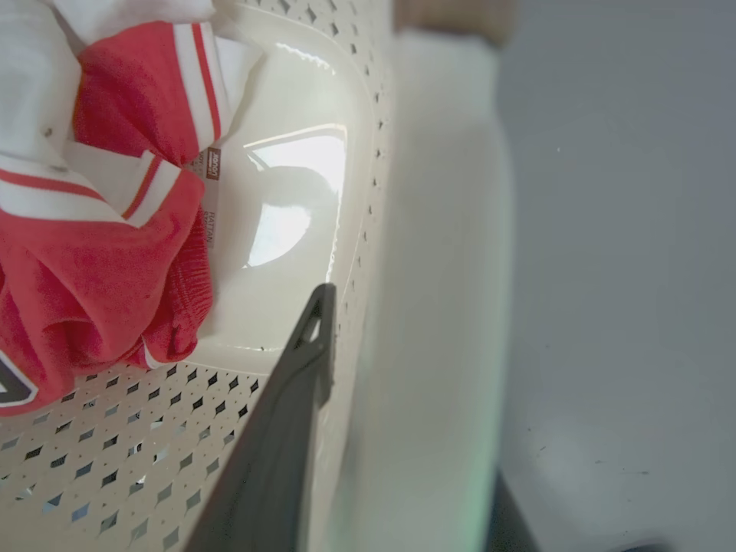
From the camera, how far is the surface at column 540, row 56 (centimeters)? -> around 36.6 centimeters
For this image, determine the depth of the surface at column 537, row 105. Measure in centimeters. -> around 38.2 centimeters
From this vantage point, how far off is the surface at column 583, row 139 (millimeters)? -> around 390 millimeters
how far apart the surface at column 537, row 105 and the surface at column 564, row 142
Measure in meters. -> around 0.047 meters
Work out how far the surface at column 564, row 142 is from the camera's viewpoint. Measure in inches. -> around 15.4 inches
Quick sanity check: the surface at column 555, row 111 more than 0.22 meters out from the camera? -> yep
